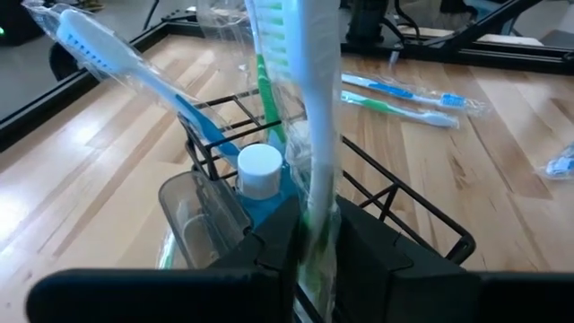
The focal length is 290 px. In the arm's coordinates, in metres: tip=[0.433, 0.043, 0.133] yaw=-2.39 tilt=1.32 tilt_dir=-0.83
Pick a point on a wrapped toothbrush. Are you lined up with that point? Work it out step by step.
Wrapped toothbrush: pixel (316, 135)
Where the gripper would land if lowered vertically: (315, 214)
Error right in the picture ≈ -0.005 m
Error up in the picture ≈ -0.011 m, after correcting for the viewing angle (in raw pixels, the point is above the landing spot)
Picture right, in the arm's axes = (cos(yaw), sin(yaw)) = (cos(-2.39), sin(-2.39)) = (-0.731, -0.683)
Picture up, in the arm's axes = (-sin(yaw), cos(yaw)) = (0.683, -0.731)
Move = error right · picture right + error up · picture up = -0.005 · (-0.731, -0.683) + (-0.011) · (0.683, -0.731) = (-0.004, 0.011) m
Target = tip + move = (0.433, 0.043) + (-0.004, 0.011) = (0.429, 0.054) m
Length of the move = √((-0.004)² + 0.011²) = 0.012 m
Lined up (within 0.02 m)? 0.012 < 0.02, so yes
